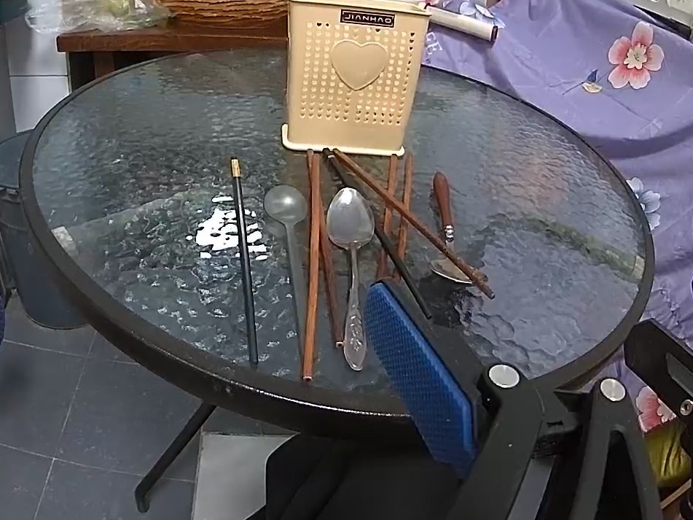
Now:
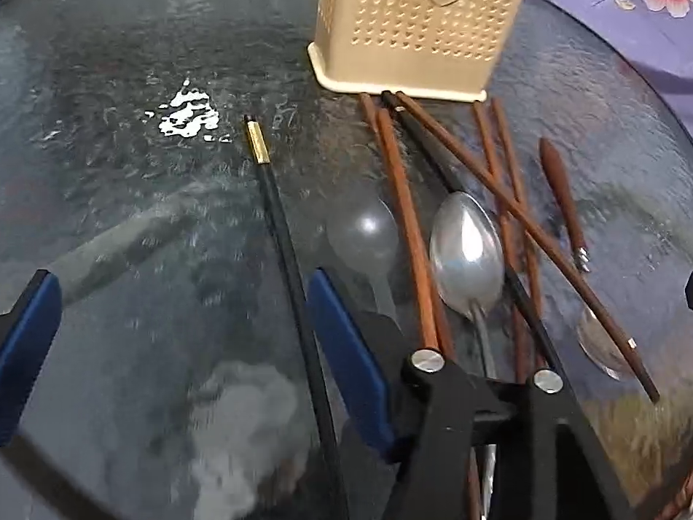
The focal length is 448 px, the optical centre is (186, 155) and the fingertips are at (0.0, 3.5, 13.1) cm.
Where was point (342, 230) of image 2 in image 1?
[270, 201]
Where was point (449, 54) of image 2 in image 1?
[368, 122]
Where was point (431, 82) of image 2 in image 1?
[359, 143]
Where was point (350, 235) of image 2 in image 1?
[274, 203]
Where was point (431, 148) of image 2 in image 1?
[346, 176]
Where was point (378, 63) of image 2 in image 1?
[321, 131]
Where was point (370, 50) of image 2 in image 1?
[314, 122]
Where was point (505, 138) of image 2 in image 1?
[407, 173]
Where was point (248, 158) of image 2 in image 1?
[230, 178]
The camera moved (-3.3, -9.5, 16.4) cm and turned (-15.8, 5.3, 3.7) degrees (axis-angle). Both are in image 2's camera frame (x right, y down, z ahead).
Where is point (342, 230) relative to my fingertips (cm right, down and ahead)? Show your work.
In image 1: (270, 201)
Lens distortion: small
Corrected for the turn = (270, 201) rotated by (15.8, -5.3, -3.7) degrees = (227, 73)
Disparity in y = 73 - 230 = -157 px
Pixels from centre = 73 - 155 = -82 px
Depth = (focal length * move down - pixels from centre * move ahead) / disparity = (448 * (-9.5) - (-82) * 16.4) / (-157) = (-4256 - (-1344.8)) / (-157) = -2911.2 / (-157) = 18.5 cm
Right of the camera ≈ 6.8 cm
Down from the camera ≈ 3.3 cm
From the fingertips = (right, down, depth) - fingertips = (6.8, 3.3, 18.5) - (0.0, 3.5, 13.1) = (6.8, -0.2, 5.4) cm
Between the fingers? no
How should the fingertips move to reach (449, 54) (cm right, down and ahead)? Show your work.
In image 1: (368, 122)
Lens distortion: too large to triangulate
Depth ≈ 25.1 cm
Right of the camera ≈ 17.2 cm
Down from the camera ≈ -6.6 cm
From the fingertips = (right, down, depth) - fingertips = (17.2, -6.6, 25.1) - (0.0, 3.5, 13.1) = (17.2, -10.1, 12.0) cm
Between the fingers? no
